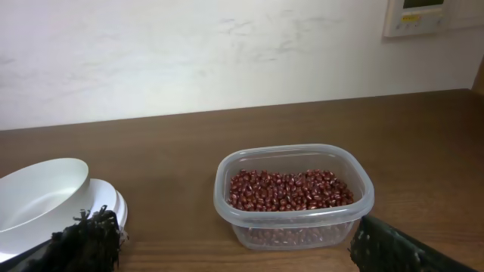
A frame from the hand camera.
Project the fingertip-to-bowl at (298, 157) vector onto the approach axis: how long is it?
Something like 20.1 cm.
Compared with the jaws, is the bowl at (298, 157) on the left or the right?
Right for the bowl at (298, 157).
